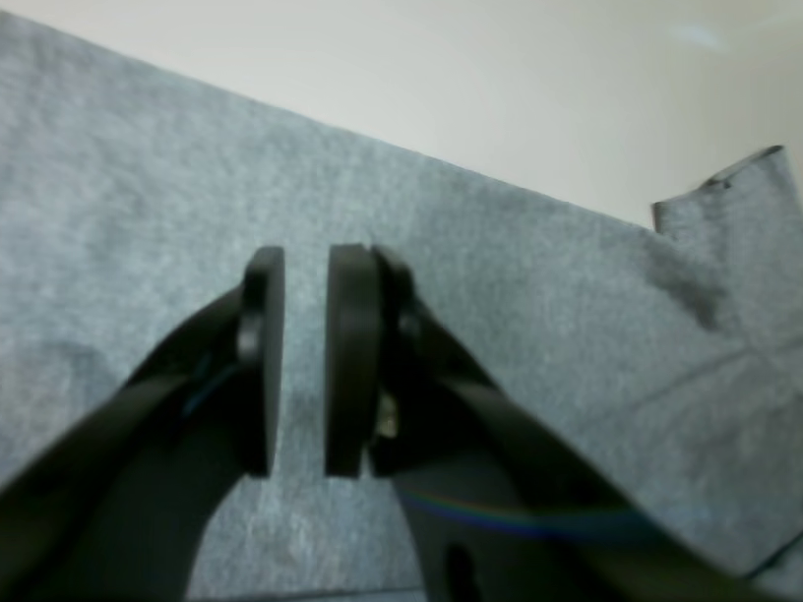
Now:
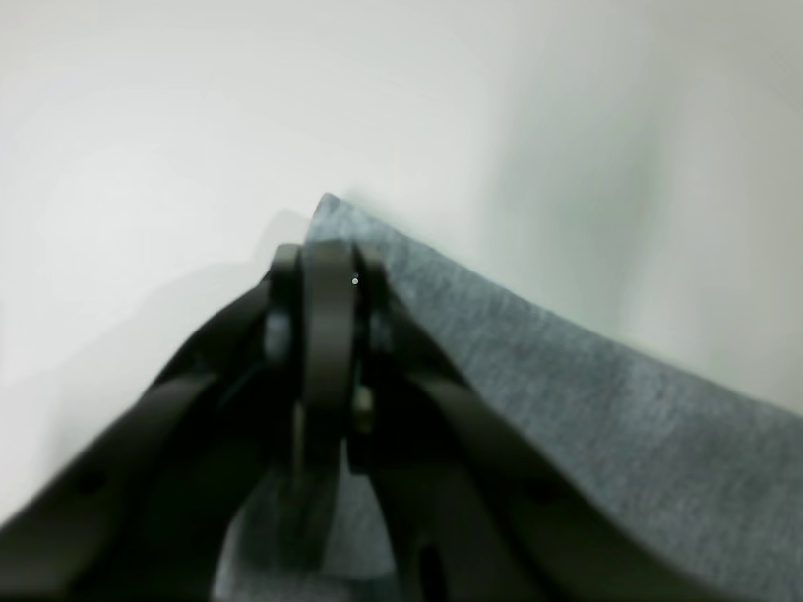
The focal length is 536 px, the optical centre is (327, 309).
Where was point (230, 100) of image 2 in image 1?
out of view
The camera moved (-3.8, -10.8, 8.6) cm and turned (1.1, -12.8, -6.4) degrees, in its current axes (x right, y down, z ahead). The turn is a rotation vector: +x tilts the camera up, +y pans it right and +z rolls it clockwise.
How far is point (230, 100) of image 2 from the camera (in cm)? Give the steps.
Same point in image 1: out of view, so can't triangulate
Depth by eye ~ 15.1 cm
